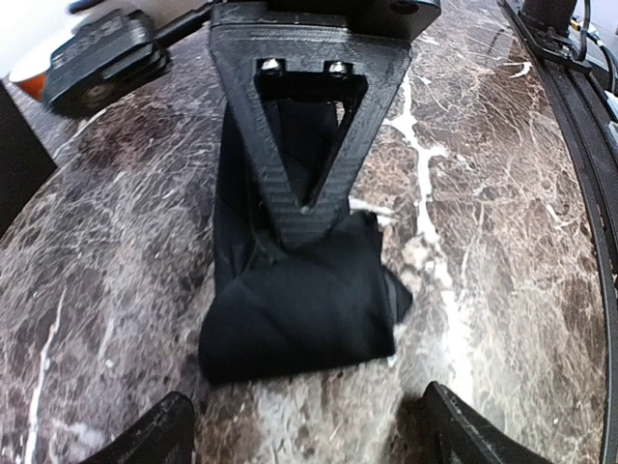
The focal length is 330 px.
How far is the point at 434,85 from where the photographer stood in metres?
0.198

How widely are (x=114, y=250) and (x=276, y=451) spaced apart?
0.366ft

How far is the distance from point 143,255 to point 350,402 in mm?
104

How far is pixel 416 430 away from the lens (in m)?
0.091

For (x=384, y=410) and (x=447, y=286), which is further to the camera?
(x=447, y=286)

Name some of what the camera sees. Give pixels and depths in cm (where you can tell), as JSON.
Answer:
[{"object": "black tie", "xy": [299, 324]}, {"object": "dark marbled bench", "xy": [502, 193], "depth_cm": 14.3}]

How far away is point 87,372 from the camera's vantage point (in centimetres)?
10.6

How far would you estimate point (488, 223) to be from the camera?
13.4 centimetres

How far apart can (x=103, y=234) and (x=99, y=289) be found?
3.1 cm

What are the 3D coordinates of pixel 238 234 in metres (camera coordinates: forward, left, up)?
(0.129, 0.025, 0.000)

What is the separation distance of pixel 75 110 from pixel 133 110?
0.105 metres

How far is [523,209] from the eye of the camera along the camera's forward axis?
137 mm

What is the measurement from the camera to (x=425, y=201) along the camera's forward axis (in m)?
0.143

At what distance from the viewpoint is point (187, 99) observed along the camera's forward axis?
0.204 m

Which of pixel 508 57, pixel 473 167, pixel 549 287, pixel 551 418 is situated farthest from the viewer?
pixel 508 57

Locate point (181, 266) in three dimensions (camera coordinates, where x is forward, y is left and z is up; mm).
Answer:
(132, 50, -14)

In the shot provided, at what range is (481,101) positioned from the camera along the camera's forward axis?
188 millimetres
